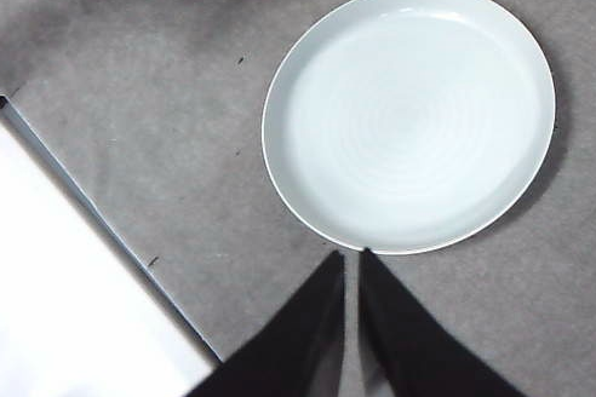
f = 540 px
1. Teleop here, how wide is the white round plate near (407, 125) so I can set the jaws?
~0.184 m
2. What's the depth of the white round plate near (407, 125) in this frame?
~0.353 m
